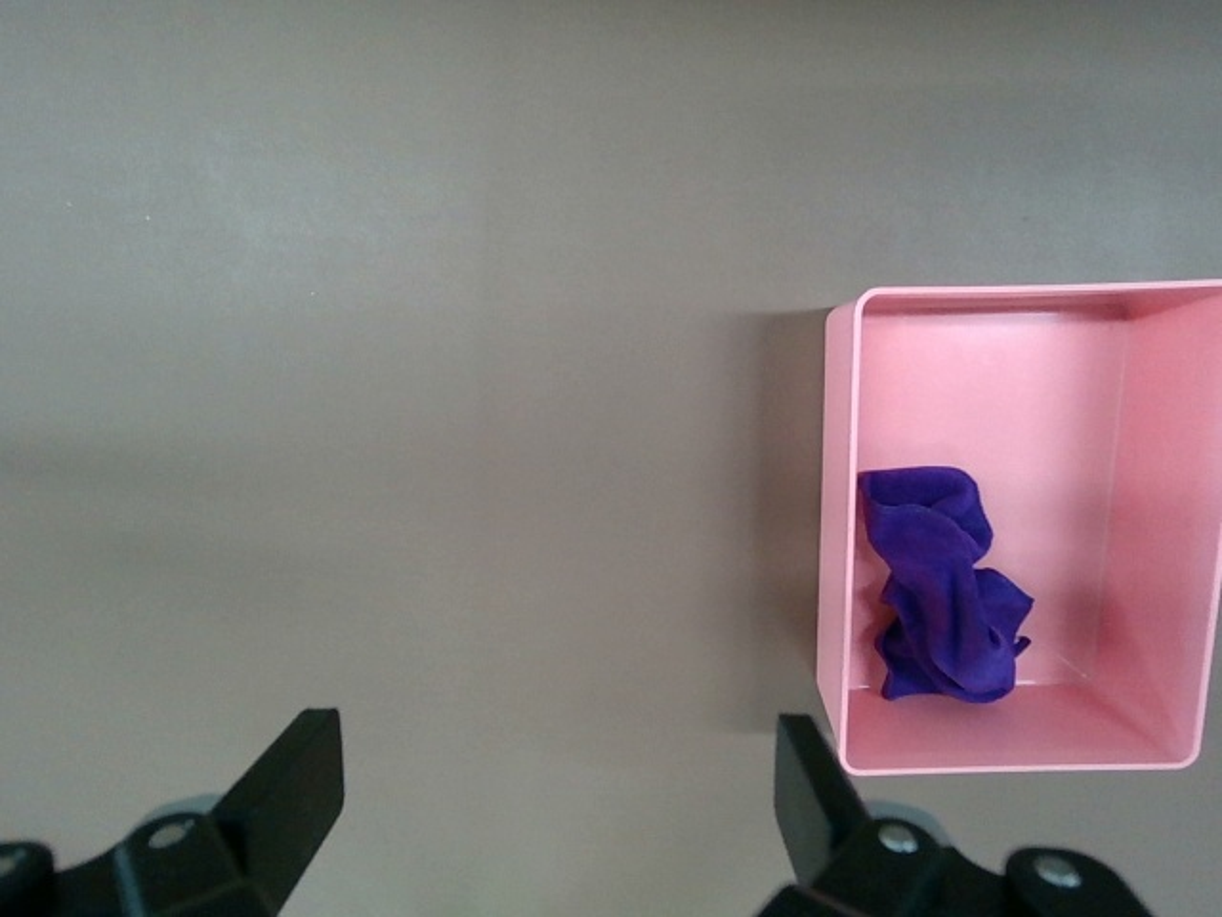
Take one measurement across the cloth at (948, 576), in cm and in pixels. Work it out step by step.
True span ≈ 17.1 cm
Edge pixels: (938, 466), (961, 698)
Apparent span = √((961 - 938)² + (698 - 466)²) = 233 px
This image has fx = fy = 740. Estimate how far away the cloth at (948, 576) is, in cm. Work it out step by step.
Distance from the camera = focal length × true span / apparent span = 740 × 17.1 / 233 = 54.3 cm
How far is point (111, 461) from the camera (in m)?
0.562
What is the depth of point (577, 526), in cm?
56.7
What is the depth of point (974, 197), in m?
0.520
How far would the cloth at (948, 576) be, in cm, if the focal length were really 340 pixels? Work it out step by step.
Distance from the camera = focal length × true span / apparent span = 340 × 17.1 / 233 = 25.0 cm
